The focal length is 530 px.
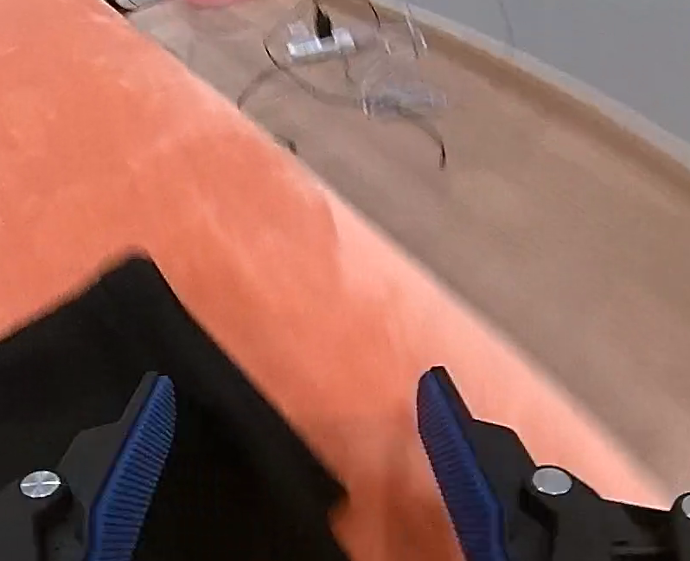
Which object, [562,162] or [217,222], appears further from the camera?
[562,162]

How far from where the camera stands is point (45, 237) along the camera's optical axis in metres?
0.208

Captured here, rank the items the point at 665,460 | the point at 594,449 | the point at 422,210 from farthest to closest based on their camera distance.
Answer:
the point at 422,210 → the point at 665,460 → the point at 594,449

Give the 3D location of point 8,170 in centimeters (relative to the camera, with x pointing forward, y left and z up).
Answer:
(24.6, 18.2, 5.8)

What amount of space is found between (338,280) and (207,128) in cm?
11.8

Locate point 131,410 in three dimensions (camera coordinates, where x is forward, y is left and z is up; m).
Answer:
(0.098, 0.041, -0.026)

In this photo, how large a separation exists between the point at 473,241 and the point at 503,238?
1.93 inches

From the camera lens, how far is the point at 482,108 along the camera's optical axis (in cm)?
101.2

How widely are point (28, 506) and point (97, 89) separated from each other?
0.954 ft

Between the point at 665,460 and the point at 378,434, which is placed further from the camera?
the point at 665,460

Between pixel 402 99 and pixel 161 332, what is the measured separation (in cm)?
98.9

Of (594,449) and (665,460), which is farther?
(665,460)

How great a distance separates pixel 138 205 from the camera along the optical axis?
216 millimetres

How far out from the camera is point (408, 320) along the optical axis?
0.555ft

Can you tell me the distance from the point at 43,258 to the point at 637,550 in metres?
0.223

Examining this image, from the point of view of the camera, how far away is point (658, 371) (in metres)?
0.646

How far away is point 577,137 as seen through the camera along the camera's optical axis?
0.935m

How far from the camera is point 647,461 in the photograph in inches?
22.81

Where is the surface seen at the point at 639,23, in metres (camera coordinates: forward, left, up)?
(0.711, -0.493, 0.405)

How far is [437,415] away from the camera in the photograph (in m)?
0.105

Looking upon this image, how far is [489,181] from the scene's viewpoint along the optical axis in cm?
89.2

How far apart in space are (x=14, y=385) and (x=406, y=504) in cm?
12.9

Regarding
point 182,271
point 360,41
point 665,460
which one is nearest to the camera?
point 182,271
